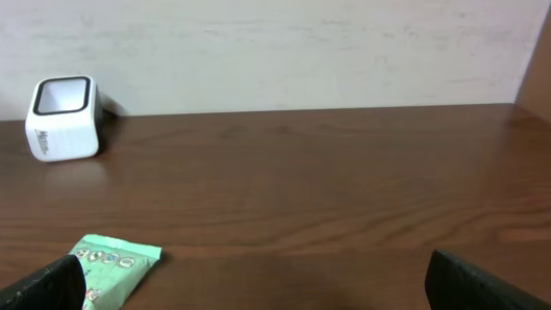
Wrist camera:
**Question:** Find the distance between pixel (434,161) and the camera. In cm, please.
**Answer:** 47.2 centimetres.

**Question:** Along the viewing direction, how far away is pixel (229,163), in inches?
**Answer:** 17.9 inches.

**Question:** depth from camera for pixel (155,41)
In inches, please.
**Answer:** 21.1 inches.

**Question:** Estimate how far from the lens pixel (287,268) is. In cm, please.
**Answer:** 30.0 centimetres.

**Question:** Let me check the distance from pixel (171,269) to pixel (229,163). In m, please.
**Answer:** 0.187 metres.

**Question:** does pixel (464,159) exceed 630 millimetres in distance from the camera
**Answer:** No.

